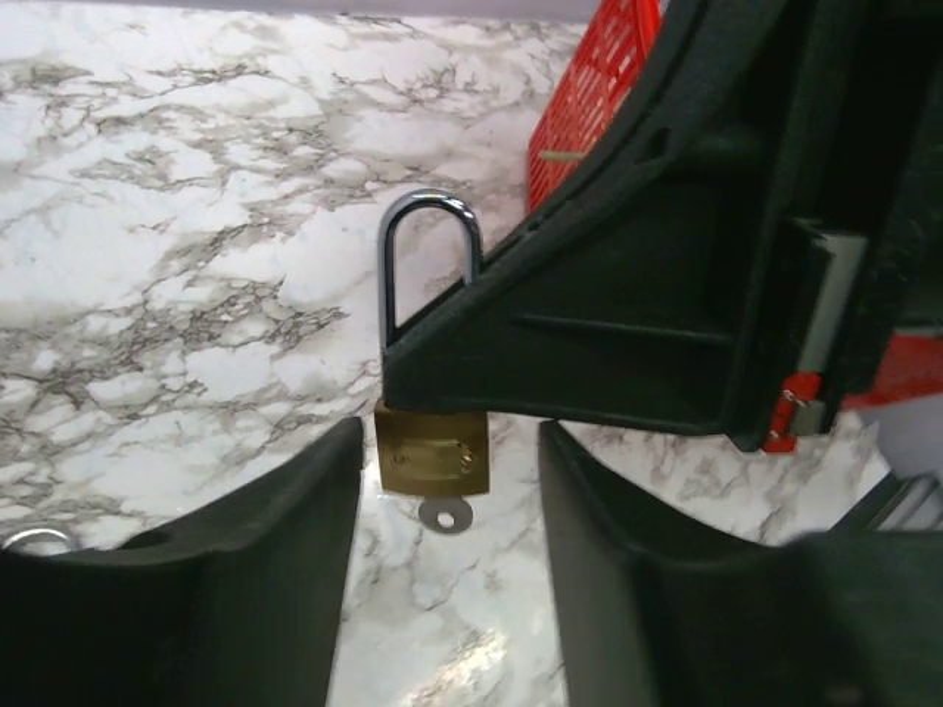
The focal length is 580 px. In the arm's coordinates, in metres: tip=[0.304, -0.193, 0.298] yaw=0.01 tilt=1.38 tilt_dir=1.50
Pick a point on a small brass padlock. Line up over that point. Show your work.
Small brass padlock: at (433, 455)
Going straight down, the gripper lands at: (450, 433)
Gap right in the picture ≈ -0.001 m
Gap up in the picture ≈ -0.004 m
Picture right, in the arm's axes = (cos(yaw), sin(yaw)) = (cos(0.01), sin(0.01)) = (1.000, 0.010)
Picture up, in the arm's axes = (-sin(yaw), cos(yaw)) = (-0.010, 1.000)
Move = gap right × picture right + gap up × picture up = -0.001 × (1.000, 0.010) + (-0.004) × (-0.010, 1.000) = (-0.001, -0.004) m
Goal = tip + move = (0.304, -0.193) + (-0.001, -0.004) = (0.303, -0.197) m
Length of the move = √((-0.001)² + (-0.004)²) = 0.004 m
Lined up before the move (within 0.02 m)? 0.004 < 0.02, so yes
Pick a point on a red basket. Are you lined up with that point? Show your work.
Red basket: at (610, 55)
Going straight down, the gripper lands at: (450, 433)
Gap right in the picture ≈ 0.158 m
Gap up in the picture ≈ 0.362 m
Picture right, in the arm's axes = (cos(yaw), sin(yaw)) = (cos(0.01), sin(0.01)) = (1.000, 0.010)
Picture up, in the arm's axes = (-sin(yaw), cos(yaw)) = (-0.010, 1.000)
Move = gap right × picture right + gap up × picture up = 0.158 × (1.000, 0.010) + 0.362 × (-0.010, 1.000) = (0.154, 0.364) m
Goal = tip + move = (0.304, -0.193) + (0.154, 0.364) = (0.458, 0.171) m
Length of the move = √(0.154² + 0.364²) = 0.395 m
Lined up (within 0.02 m)? 0.395 ≥ 0.02, so no
